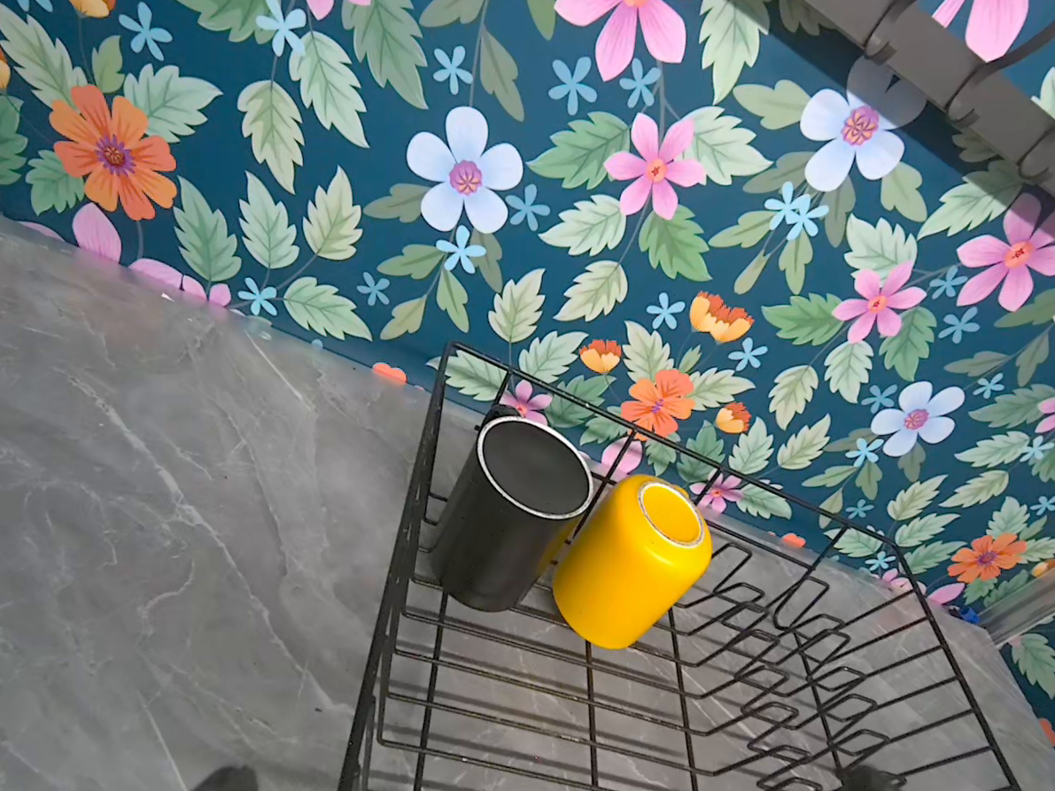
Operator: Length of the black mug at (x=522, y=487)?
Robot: Around 4.8 in
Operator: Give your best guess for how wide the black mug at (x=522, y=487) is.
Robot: Around 2.9 in
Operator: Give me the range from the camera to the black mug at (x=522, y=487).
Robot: Around 13.8 in
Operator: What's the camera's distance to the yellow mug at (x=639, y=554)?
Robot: Around 14.7 in
